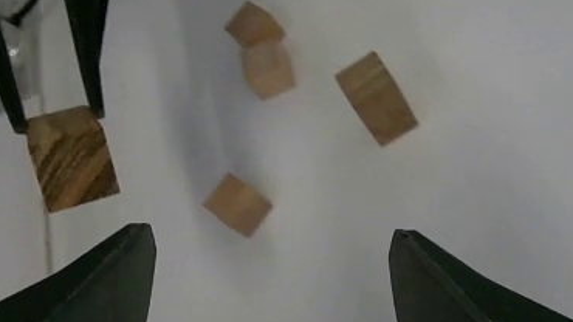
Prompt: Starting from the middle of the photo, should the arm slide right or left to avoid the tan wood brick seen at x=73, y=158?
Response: Right

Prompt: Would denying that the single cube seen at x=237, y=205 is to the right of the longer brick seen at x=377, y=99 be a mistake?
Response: No

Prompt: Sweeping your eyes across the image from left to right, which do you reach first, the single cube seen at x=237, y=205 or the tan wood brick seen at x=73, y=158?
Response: The tan wood brick

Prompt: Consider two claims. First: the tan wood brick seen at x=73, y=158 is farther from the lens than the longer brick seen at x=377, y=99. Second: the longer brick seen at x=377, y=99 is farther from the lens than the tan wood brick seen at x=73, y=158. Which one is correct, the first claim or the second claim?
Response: The second claim

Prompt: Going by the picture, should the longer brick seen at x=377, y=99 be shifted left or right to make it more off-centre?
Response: Right

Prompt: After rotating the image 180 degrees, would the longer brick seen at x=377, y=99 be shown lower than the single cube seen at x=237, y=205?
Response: Yes

